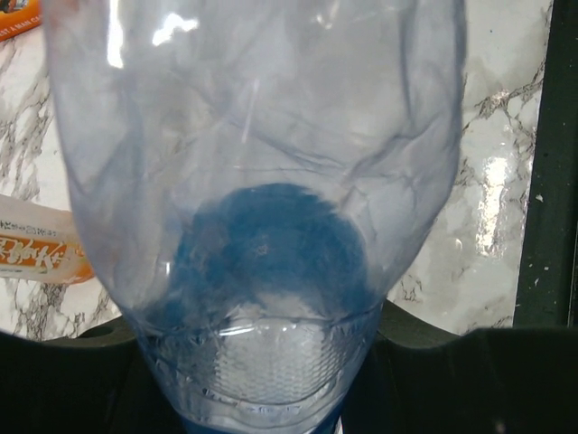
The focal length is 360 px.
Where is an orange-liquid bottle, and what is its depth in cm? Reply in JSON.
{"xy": [41, 249], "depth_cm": 26.7}
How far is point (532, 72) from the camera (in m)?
0.273
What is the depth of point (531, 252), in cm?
25.1
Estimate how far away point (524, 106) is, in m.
0.269
